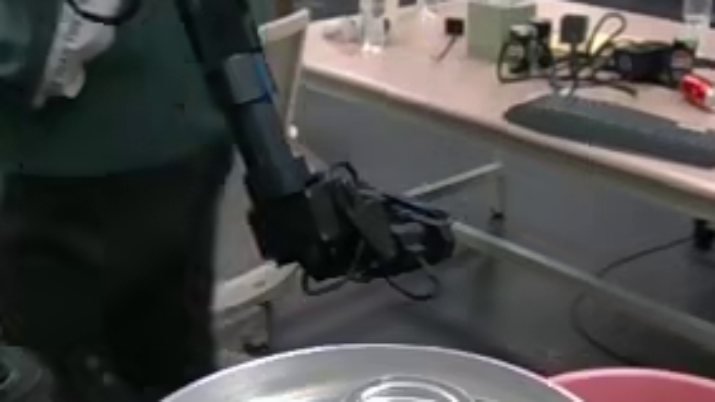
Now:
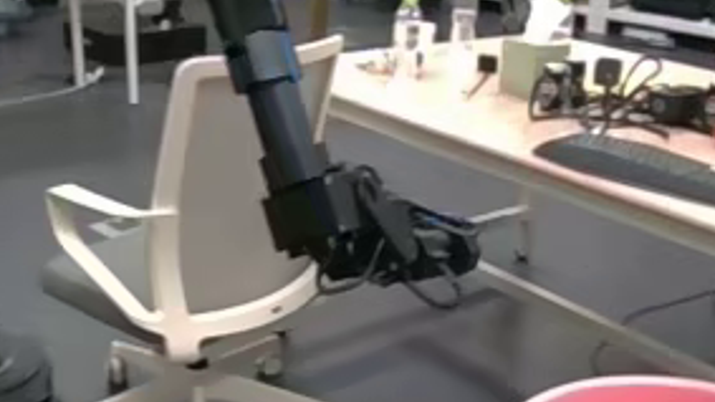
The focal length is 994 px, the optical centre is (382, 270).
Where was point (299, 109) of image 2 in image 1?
[277, 127]
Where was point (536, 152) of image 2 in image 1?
[506, 116]
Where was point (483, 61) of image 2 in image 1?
[450, 24]
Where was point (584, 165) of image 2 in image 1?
[554, 128]
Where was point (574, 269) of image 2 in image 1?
[550, 223]
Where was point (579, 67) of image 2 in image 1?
[545, 27]
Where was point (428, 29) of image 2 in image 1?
out of view
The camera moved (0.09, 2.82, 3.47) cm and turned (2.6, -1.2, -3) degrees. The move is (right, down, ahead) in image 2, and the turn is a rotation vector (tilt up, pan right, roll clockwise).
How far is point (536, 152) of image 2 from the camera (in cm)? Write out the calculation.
In image 1: (506, 116)
Lens distortion: small
With the camera's turn undone = (506, 116) rotated by (-2.6, 1.2, 3) degrees = (533, 169)
Parallax in y = 169 - 152 = 17 px
Pixels from centre = 169 - 270 = -101 px
Depth = (focal length * move down - pixels from centre * move ahead) / parallax = (994 * 2.82 - (-101) * 3.47) / 17 = (2803.08 - (-350.47)) / 17 = 3153.55 / 17 = 185.5 cm
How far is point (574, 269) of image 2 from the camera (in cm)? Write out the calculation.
In image 1: (550, 223)
Lens distortion: small
With the camera's turn undone = (550, 223) rotated by (-2.6, 1.2, 3) degrees = (572, 277)
Parallax in y = 277 - 269 = 8 px, too small to triangulate
Depth: about 340.5 cm
